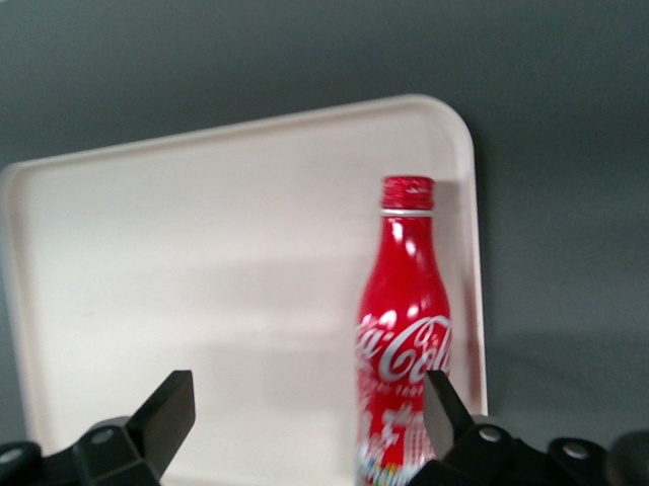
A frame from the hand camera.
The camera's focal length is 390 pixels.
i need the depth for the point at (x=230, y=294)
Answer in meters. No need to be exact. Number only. 0.29
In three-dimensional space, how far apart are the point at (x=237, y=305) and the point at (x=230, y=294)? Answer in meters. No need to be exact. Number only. 0.01
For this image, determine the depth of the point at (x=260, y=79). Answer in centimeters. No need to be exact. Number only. 27
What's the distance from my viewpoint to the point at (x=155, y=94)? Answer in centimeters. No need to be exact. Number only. 30
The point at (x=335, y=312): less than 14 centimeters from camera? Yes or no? No
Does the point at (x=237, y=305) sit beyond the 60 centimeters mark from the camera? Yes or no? No
